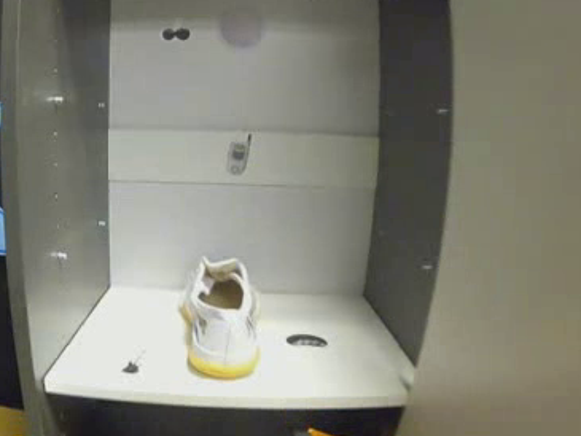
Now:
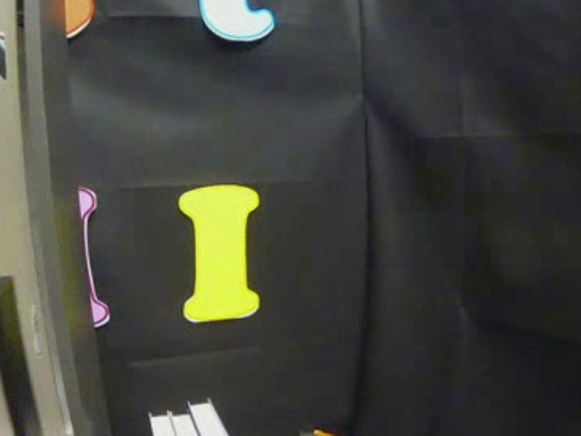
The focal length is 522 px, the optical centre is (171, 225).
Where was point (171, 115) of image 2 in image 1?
hidden
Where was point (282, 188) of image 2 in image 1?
hidden
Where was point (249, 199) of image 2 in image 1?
hidden
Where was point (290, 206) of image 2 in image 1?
hidden
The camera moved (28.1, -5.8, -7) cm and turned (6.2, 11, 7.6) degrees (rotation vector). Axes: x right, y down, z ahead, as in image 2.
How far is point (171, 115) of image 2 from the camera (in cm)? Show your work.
In image 1: hidden, so can't triangulate
Depth by eye ≈ 86.5 cm
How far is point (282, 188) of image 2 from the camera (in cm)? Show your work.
In image 1: hidden, so can't triangulate
Depth by eye ≈ 89.4 cm
